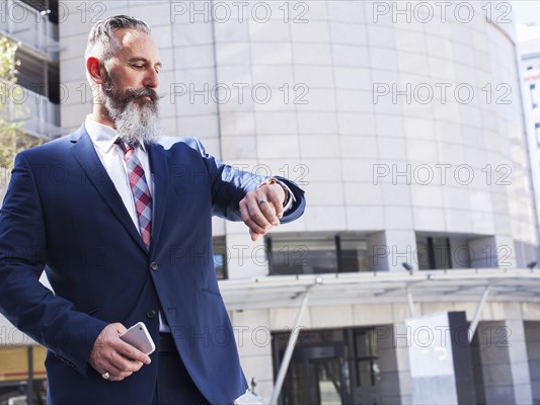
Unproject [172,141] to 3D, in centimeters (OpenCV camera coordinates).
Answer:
(-32, -20, 256)

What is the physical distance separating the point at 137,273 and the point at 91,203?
25cm

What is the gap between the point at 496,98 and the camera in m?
33.0

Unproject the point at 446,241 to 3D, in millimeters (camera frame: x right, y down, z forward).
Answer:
(7166, 1586, 31786)

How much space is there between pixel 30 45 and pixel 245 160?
9047 mm

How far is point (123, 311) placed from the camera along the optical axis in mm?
2144

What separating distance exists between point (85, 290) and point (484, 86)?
3208 cm

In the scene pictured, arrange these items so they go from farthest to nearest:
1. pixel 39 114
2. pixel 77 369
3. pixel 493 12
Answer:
pixel 493 12
pixel 39 114
pixel 77 369

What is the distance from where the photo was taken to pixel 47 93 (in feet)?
98.8

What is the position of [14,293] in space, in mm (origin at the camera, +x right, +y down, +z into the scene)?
(-688, 244, 2105)

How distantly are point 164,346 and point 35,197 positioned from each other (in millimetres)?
568

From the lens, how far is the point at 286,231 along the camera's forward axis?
89.7ft

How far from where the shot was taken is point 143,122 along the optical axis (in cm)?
235

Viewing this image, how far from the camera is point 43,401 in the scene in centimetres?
2537

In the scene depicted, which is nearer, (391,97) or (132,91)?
(132,91)

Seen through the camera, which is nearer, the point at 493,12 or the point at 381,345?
the point at 381,345

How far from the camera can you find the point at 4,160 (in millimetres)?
19793

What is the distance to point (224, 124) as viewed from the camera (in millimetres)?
27702

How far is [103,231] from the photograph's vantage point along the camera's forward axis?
2.19 metres

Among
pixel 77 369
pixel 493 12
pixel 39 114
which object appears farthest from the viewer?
pixel 493 12

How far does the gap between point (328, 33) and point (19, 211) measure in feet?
90.9

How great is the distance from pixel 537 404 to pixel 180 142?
109ft

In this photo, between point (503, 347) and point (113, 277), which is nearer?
point (113, 277)
